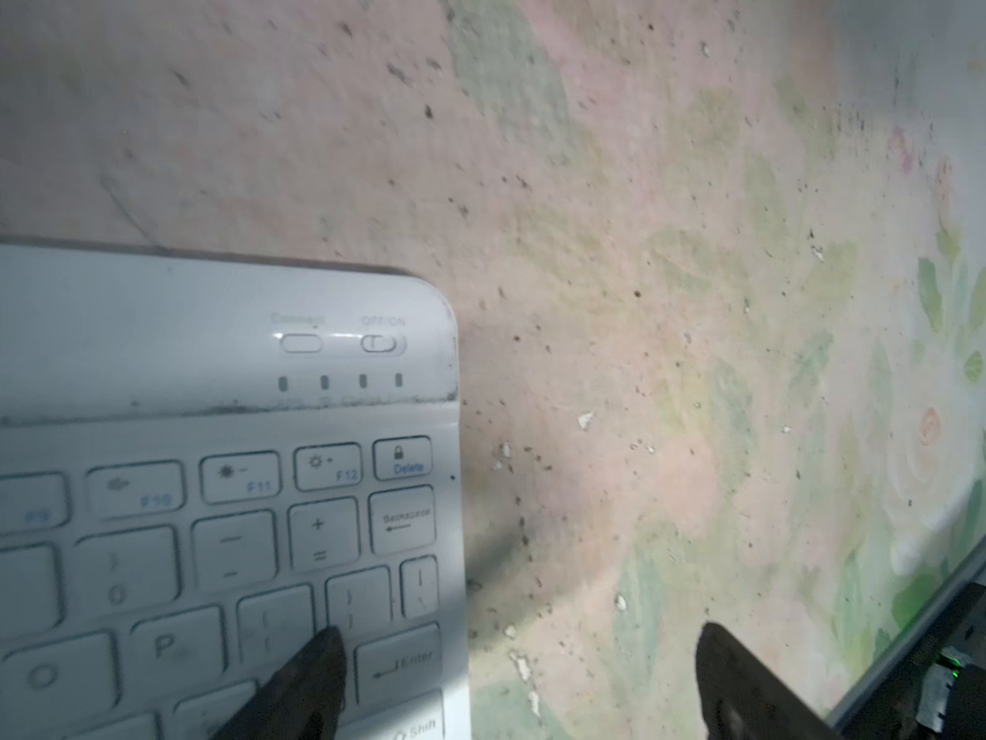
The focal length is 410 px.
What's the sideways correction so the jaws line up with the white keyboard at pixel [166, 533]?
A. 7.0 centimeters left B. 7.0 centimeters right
A
